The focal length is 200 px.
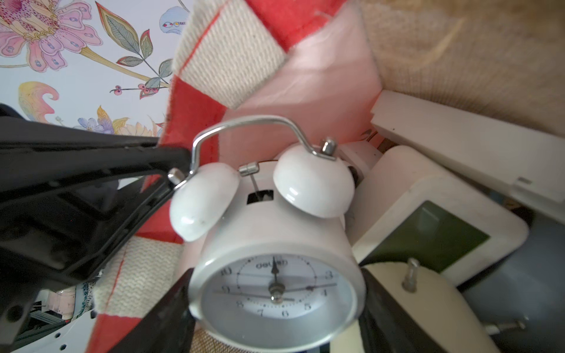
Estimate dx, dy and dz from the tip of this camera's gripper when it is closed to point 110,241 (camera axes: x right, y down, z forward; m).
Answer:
(-0.086, -0.016, 0.006)

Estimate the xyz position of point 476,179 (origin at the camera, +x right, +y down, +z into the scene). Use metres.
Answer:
(0.104, 0.005, 0.102)

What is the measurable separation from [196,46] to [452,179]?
13.3cm

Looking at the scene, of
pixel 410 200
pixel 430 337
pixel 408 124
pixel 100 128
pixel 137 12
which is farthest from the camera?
pixel 100 128

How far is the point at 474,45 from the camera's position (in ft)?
0.23

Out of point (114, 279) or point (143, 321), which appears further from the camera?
point (114, 279)

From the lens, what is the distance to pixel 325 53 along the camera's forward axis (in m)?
0.09

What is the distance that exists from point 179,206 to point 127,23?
1.616ft

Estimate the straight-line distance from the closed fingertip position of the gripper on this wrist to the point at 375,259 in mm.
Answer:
69

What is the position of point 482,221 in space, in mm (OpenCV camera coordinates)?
(107, 25, 102)

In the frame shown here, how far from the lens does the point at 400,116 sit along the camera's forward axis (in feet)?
0.43

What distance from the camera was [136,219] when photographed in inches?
4.15

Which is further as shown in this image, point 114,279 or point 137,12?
point 137,12

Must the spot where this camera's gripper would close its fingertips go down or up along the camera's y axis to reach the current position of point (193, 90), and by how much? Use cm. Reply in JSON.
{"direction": "up", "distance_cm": 8.7}

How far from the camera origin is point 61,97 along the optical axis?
1.290 ft

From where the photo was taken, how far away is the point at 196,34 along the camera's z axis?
0.08m

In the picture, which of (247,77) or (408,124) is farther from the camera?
(408,124)

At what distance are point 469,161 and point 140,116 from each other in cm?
58.9

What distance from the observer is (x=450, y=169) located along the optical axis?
11.2 cm

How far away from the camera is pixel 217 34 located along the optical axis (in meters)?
0.08

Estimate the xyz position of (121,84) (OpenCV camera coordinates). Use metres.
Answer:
(-0.343, -0.175, 0.438)

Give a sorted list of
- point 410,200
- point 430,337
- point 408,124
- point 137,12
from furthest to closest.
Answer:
point 137,12 → point 408,124 → point 410,200 → point 430,337

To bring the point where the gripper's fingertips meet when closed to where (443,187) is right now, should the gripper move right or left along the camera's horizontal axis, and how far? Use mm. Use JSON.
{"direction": "right", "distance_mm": 83}

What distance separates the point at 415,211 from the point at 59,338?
44.7cm

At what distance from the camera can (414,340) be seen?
2.42 inches

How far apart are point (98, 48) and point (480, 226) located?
1.948ft

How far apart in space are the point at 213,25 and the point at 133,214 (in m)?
0.09
